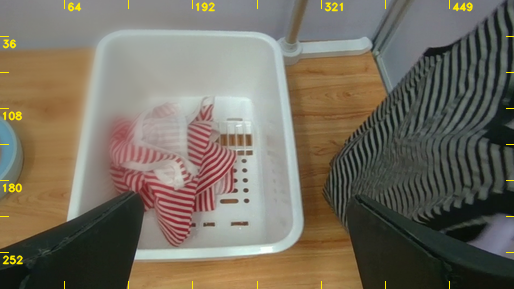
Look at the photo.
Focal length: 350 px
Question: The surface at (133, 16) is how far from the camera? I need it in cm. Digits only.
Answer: 69.3

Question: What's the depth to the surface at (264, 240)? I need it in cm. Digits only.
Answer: 55.1

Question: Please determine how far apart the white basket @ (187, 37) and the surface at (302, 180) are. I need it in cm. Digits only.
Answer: 31.4

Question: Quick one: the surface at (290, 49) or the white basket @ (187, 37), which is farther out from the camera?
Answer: surface at (290, 49)

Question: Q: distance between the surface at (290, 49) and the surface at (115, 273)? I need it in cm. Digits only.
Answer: 68.3

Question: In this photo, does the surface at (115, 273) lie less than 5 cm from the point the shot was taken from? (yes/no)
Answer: no

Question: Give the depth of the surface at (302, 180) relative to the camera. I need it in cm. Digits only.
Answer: 63.7

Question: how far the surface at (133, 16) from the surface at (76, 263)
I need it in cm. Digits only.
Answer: 69.4

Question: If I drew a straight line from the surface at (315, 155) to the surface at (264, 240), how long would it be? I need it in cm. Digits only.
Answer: 20.0

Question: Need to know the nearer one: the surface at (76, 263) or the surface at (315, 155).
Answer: surface at (76, 263)

